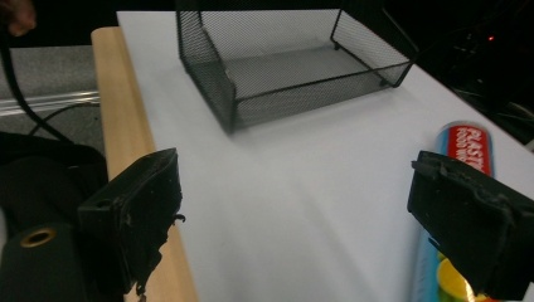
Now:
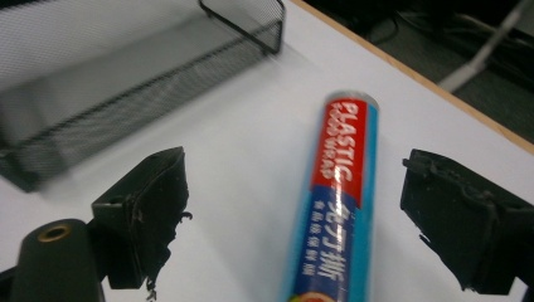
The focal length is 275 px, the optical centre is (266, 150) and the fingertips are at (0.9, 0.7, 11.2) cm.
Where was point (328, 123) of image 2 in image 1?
[455, 140]
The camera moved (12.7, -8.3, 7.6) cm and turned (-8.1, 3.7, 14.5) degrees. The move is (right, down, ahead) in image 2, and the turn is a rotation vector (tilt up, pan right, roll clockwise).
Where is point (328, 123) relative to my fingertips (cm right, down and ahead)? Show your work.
Same point in image 1: (455, 140)
Lens distortion: small
With the camera's turn undone = (455, 140) rotated by (8.1, -3.7, -14.5) degrees = (422, 58)
Shift in x = 422 - 328 = 94 px
Pixels from centre = 422 - 266 = 156 px
Depth = (focal length × move right - pixels from centre × move ahead) / shift = (275 × 12.7 - 156 × 7.6) / 94 = (3492.5 - 1185.6) / 94 = 2306.9 / 94 = 24.5 cm
Right of the camera = (x - centre x) × depth / focal length = (328 - 266) × 24.5 / 275 = 5.5 cm
Down from the camera = (y - centre y) × depth / focal length = (123 - 150) × 24.5 / 275 = -2.4 cm
From the fingertips = (right, down, depth) - fingertips = (5.5, -2.4, 24.5) - (0.9, 0.7, 11.2) = (4.6, -3.1, 13.3) cm
Between the fingers? no
